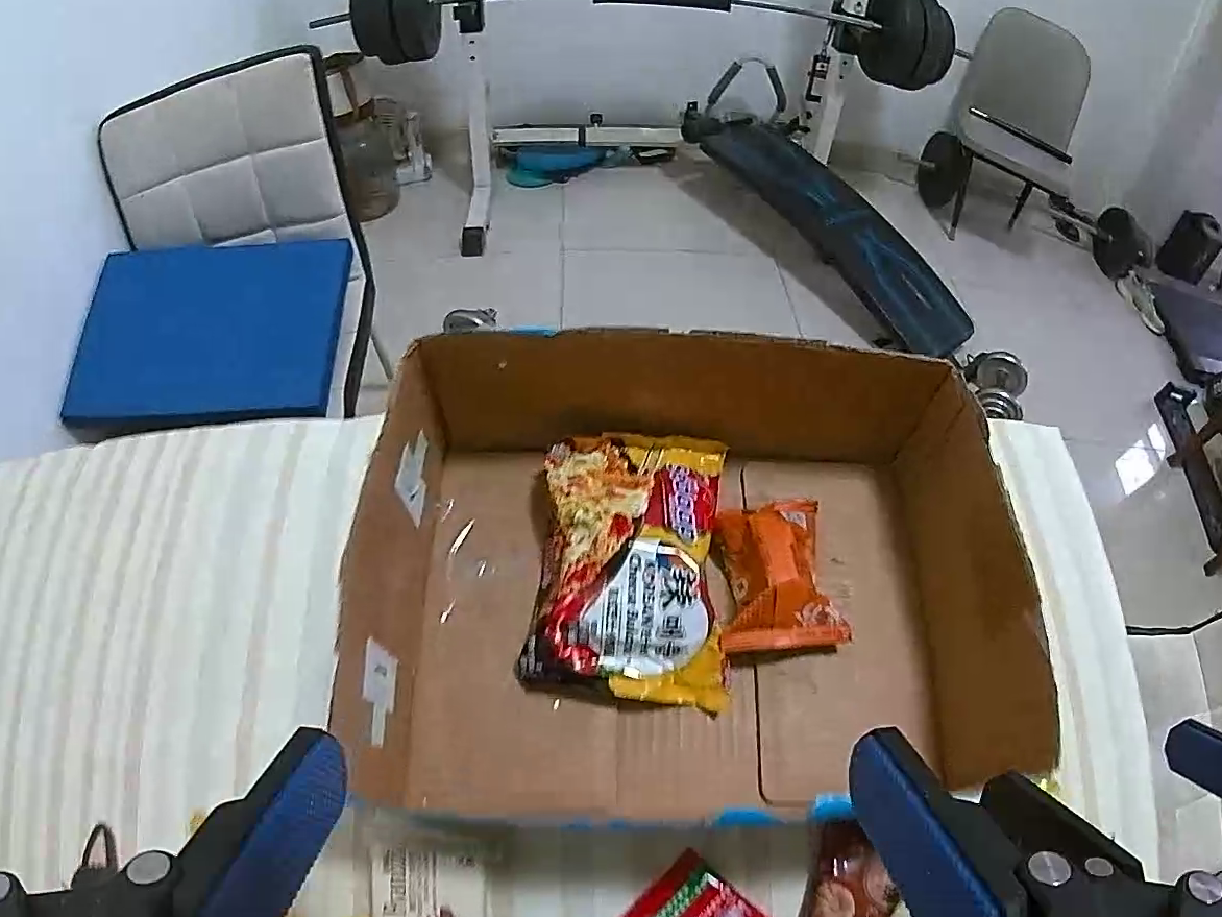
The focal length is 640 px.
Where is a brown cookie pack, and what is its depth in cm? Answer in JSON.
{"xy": [847, 894], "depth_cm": 30.4}
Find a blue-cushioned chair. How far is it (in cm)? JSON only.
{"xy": [216, 331], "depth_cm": 75.9}
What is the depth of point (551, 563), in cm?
37.6
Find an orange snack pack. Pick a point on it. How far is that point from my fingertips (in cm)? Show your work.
Where the fingertips would meet: pixel (588, 715), depth ≈ 13.1 cm
Orange snack pack: pixel (774, 581), depth ≈ 33.7 cm
Ahead = object depth - fingertip depth = 33.7 - 13.1 = 20.6 cm
Right of the fingertips ≈ 10.0 cm
Down from the fingertips ≈ -1.7 cm
Straight-line distance = √(ahead² + right² + down²) = √(20.6² + 10.0² + (-1.7)²) = 23.0 cm
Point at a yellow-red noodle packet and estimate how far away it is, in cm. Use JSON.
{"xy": [633, 592], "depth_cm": 33.9}
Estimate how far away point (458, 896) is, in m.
0.311
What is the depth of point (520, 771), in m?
0.333
